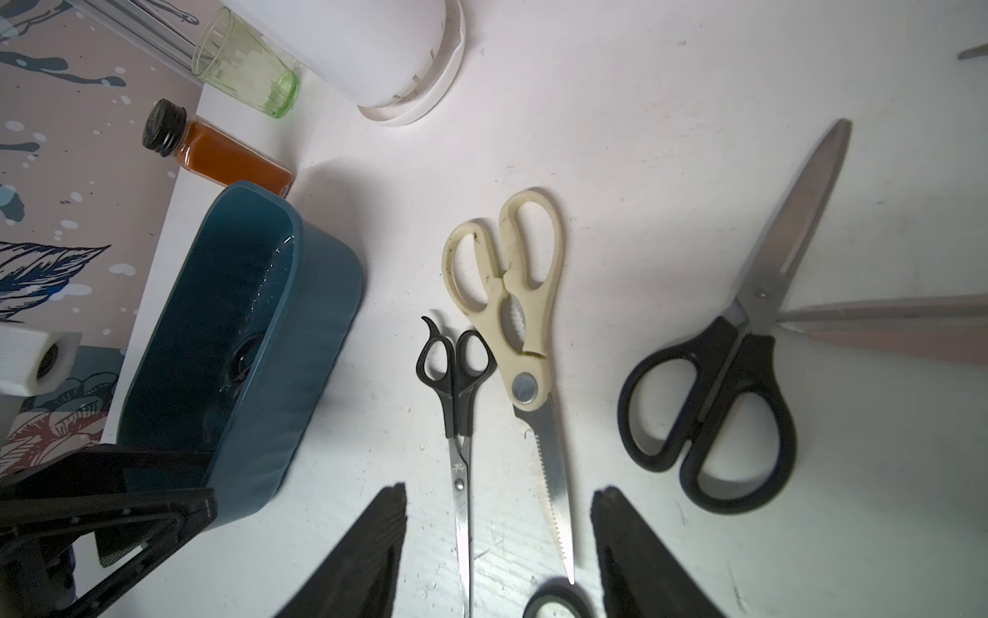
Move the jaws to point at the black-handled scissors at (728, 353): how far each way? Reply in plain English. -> You'd go 10.4 centimetres right and 0.2 centimetres up.
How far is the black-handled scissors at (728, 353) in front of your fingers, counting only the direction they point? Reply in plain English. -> 6.8 centimetres ahead.
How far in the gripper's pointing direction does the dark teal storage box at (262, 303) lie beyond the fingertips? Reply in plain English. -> Around 22.2 centimetres to go.
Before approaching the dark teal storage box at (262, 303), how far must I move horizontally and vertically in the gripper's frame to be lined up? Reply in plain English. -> It's 21.4 centimetres left and 5.2 centimetres down.
